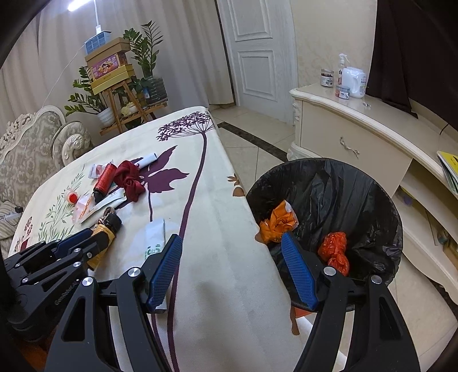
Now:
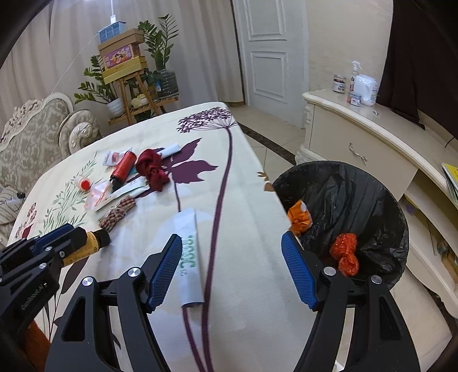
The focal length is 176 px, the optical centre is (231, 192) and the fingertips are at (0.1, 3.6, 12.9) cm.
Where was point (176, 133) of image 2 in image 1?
[156, 142]
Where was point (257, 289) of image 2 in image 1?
[219, 299]
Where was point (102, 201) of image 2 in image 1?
[85, 213]
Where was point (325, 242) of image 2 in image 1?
[313, 242]
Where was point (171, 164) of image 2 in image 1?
[147, 174]
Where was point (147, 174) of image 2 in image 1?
[124, 185]
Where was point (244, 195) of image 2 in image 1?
[211, 201]
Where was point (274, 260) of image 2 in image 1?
[237, 269]
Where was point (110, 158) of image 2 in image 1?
[94, 171]
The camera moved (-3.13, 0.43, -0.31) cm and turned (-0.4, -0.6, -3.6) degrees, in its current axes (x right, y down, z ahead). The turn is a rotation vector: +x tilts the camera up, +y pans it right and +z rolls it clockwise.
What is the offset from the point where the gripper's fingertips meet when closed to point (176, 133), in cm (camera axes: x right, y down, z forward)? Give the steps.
Same point in image 1: (156, 142)
Lens distortion: too large to triangulate
Depth by eye ≈ 30.6 cm
Right of the camera ≈ -10.2 cm
Down from the camera ≈ -10.9 cm
From the fingertips = (right, down, depth) - fingertips = (-10.2, -10.9, 30.6) - (0.1, 3.6, 12.9) = (-10.3, -14.5, 17.7) cm
Would the fingertips close on that exact spot? no
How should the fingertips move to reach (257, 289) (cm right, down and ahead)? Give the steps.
Same point in image 1: (219, 299)
Lens distortion: too large to triangulate
Depth by eye ≈ 11.4 cm
Right of the camera ≈ 1.9 cm
Down from the camera ≈ 7.2 cm
From the fingertips = (right, down, depth) - fingertips = (1.9, 7.2, 11.4) - (0.1, 3.6, 12.9) = (1.8, 3.6, -1.5) cm
Would the fingertips close on that exact spot? no
